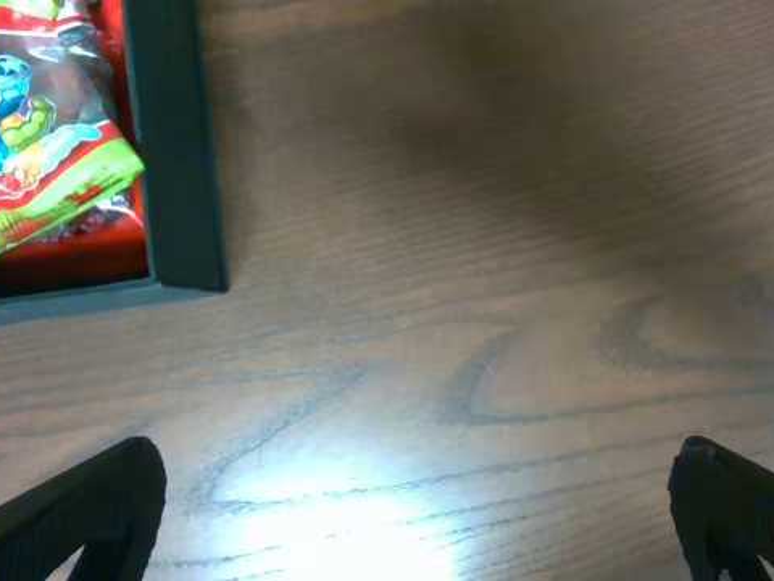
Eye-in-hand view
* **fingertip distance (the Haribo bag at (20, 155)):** 18.7 centimetres
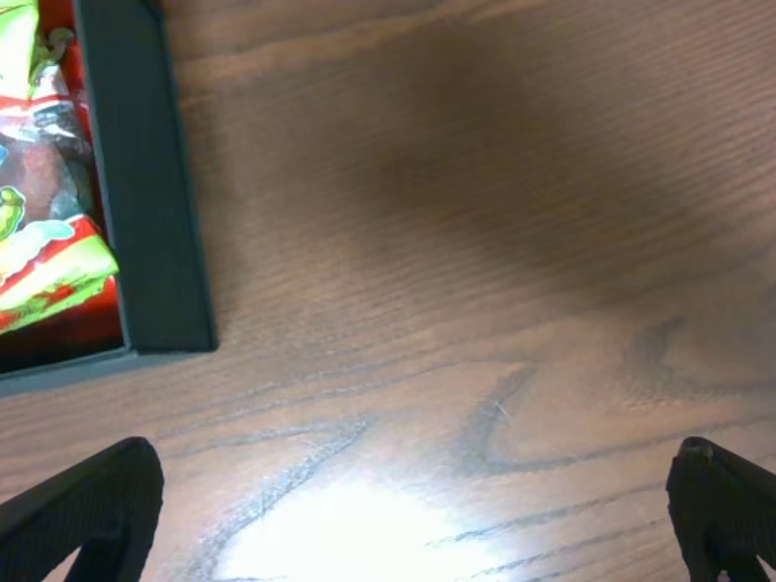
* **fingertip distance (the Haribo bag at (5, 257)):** 16.3 centimetres
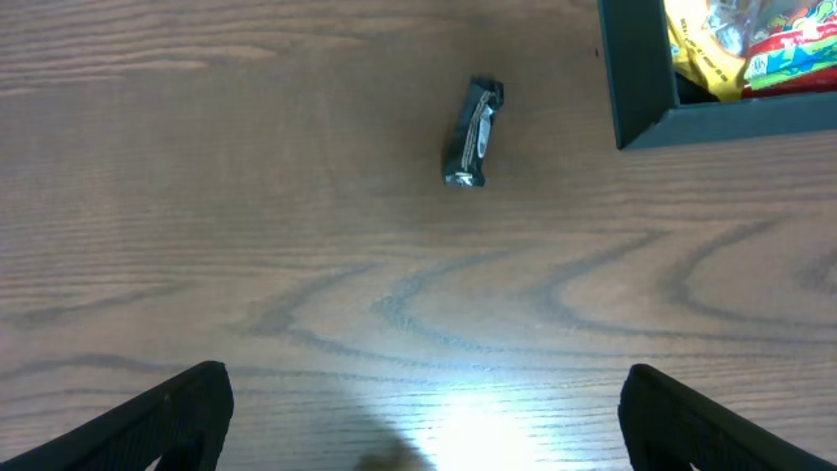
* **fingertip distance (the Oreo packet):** 25.3 centimetres
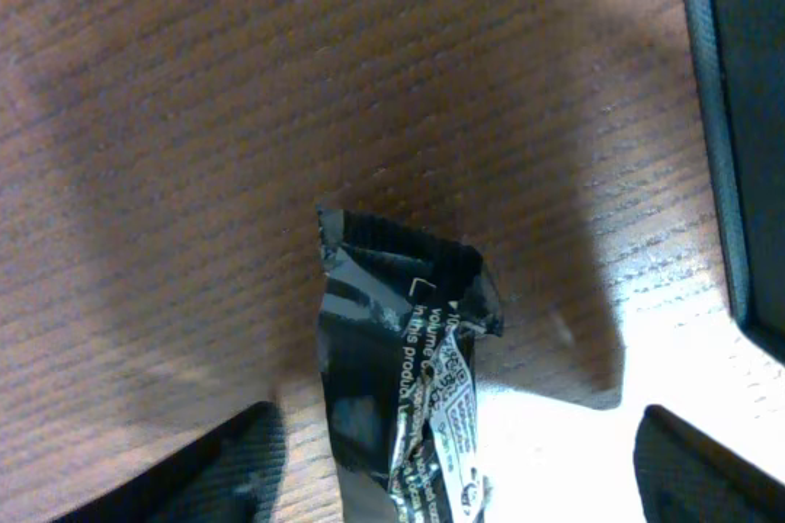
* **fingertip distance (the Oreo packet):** 3.9 centimetres
